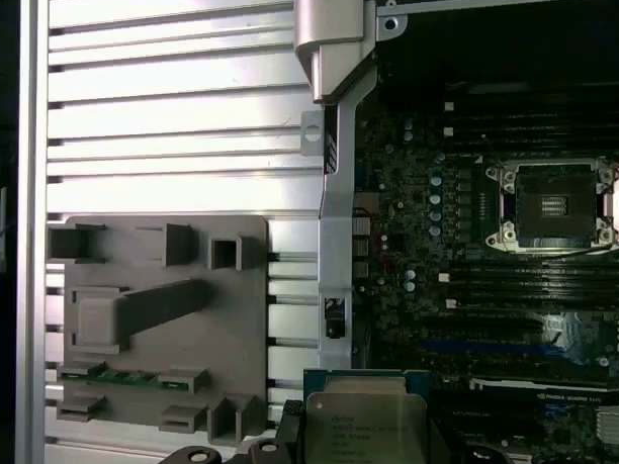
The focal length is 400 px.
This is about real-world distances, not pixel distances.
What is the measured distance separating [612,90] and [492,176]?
0.108m

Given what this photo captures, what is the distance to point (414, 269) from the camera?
331mm

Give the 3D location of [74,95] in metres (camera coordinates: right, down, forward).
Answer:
(-0.248, -0.144, 0.419)

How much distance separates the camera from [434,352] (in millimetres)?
323

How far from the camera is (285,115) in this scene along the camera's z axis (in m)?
0.375

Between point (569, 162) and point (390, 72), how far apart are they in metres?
0.161

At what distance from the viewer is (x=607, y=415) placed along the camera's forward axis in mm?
299

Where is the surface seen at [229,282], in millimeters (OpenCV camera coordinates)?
(-76, 48, 377)

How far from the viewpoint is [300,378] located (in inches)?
14.47

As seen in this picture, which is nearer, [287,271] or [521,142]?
[521,142]

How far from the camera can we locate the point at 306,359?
0.366 m

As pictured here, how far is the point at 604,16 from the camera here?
0.649ft

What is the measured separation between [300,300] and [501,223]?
0.183 meters

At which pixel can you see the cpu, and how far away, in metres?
(365, 429), 0.128 metres

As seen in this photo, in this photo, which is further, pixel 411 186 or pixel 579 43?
pixel 411 186

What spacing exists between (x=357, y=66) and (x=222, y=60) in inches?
9.25

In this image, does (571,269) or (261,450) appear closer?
(261,450)

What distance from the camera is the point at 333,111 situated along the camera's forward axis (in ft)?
0.699
